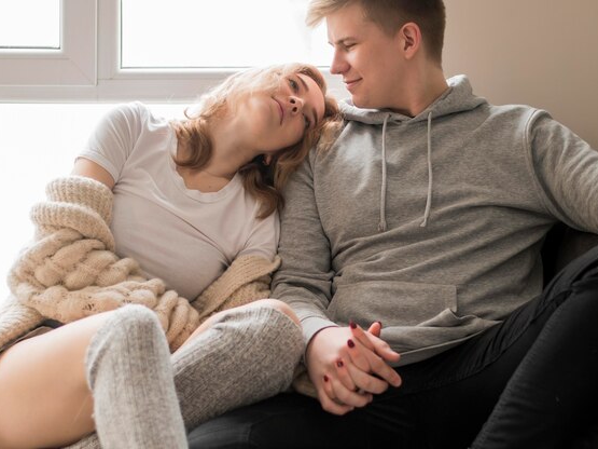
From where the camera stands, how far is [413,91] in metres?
1.69

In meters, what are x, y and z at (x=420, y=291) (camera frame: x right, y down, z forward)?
(0.24, 0.13, 1.51)

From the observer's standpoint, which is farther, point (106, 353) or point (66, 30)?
point (66, 30)

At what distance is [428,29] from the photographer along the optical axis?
1.71 m

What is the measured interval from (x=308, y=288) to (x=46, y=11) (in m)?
1.07

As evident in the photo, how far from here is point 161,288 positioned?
149 centimetres

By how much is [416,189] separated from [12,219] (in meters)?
1.15

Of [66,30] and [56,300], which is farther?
[66,30]

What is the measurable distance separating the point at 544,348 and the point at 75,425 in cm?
72

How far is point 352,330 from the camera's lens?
1.29 meters

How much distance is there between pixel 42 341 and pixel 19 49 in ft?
3.51

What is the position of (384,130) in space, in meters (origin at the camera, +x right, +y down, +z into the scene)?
(0.18, -0.20, 1.67)

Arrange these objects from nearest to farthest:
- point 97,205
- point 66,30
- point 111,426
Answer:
point 111,426
point 97,205
point 66,30

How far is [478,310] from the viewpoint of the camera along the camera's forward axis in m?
1.49

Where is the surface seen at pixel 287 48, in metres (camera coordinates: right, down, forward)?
(-0.03, -0.47, 2.08)

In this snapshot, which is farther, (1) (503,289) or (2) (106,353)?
(1) (503,289)

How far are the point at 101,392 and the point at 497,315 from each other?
79 cm

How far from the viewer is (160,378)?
102 centimetres

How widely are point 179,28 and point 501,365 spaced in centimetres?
126

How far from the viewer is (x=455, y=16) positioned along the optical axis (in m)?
1.89

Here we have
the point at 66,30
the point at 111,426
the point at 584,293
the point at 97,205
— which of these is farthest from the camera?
the point at 66,30

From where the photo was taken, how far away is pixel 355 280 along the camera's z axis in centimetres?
158

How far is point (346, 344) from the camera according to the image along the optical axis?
1310 millimetres
